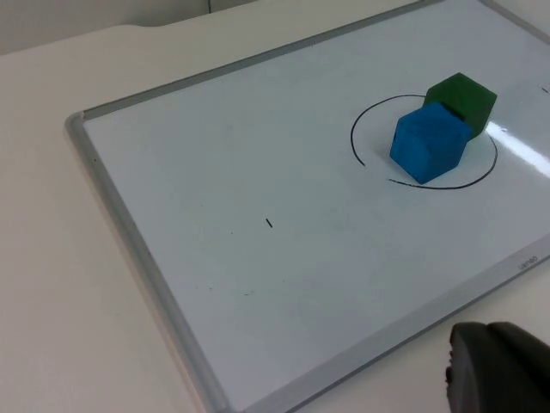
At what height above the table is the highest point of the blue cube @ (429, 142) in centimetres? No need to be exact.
6

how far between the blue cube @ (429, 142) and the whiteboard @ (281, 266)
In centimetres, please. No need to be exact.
17

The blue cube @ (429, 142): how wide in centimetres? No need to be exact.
7

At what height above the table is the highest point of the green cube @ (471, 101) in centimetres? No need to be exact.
6

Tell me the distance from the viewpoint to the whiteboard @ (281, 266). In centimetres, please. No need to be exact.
45

